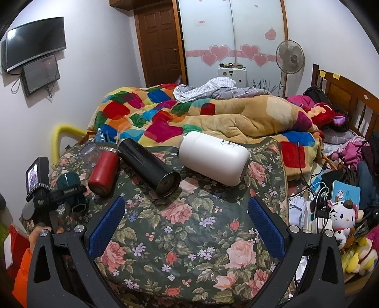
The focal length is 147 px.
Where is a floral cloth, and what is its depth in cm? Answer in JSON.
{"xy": [185, 241], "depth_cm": 22.5}
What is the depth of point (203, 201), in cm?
28.2
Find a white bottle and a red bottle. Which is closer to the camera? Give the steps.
White bottle: pixel (213, 157), depth ≈ 26.9 cm
Red bottle: pixel (104, 173), depth ≈ 30.7 cm
Depths: 26.9 < 30.7
Closer: white bottle
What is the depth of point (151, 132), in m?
0.617
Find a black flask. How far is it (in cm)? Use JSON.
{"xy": [149, 165], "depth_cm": 28.7}
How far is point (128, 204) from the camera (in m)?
0.295
